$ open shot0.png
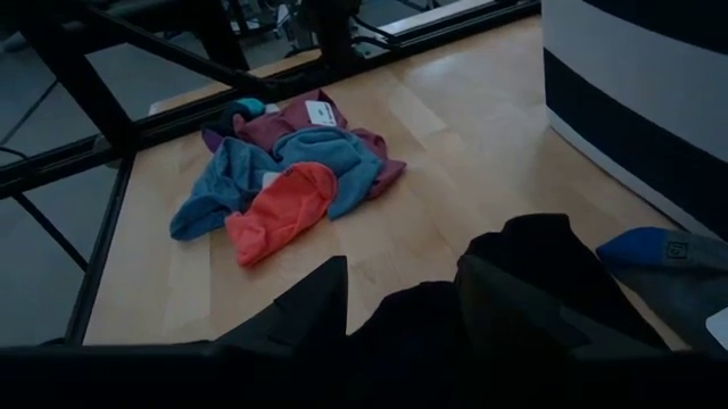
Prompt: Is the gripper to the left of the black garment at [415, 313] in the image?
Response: yes

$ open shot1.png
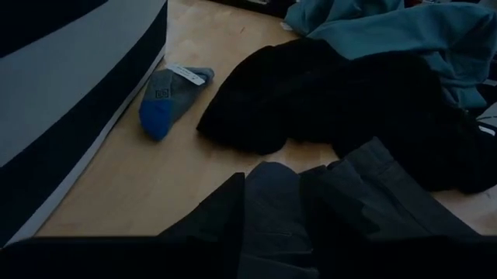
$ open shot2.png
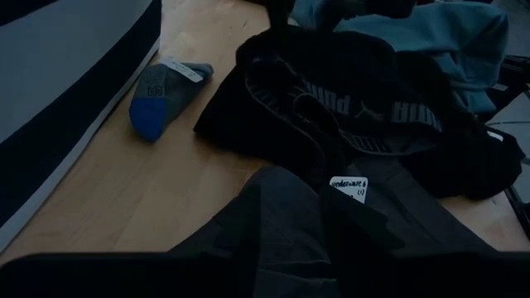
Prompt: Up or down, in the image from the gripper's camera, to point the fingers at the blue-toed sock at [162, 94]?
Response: up

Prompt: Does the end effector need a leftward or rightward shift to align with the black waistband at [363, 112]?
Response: right

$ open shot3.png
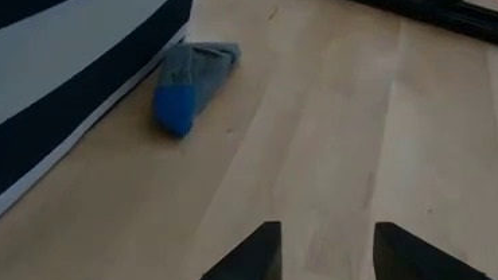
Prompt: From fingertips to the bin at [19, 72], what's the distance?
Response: 24 cm

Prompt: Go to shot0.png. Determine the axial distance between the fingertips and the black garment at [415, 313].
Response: 13 cm

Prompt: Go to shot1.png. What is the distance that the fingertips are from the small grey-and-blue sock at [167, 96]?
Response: 22 cm

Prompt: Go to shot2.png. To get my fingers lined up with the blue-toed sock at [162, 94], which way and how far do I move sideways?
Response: left by 12 cm

